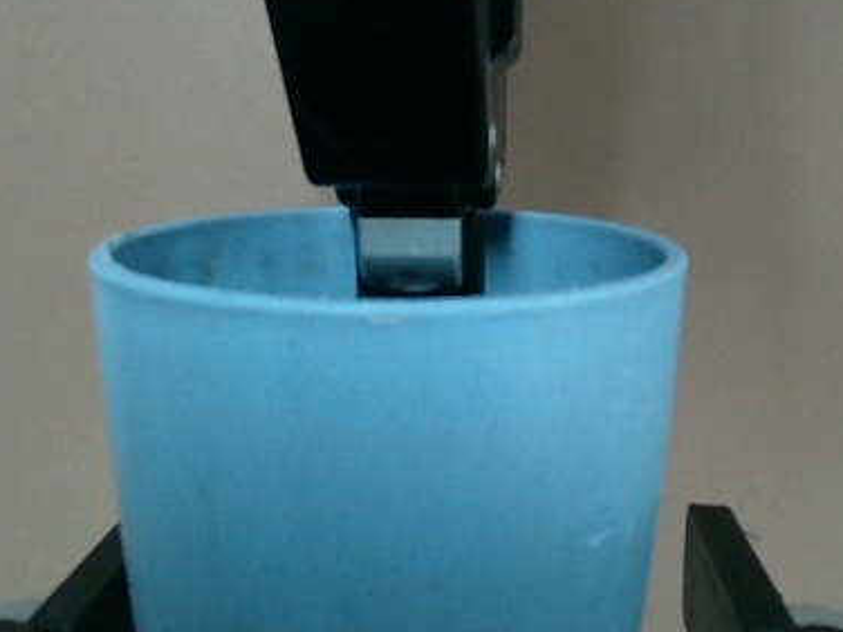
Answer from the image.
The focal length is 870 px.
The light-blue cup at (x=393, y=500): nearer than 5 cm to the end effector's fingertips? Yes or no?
no
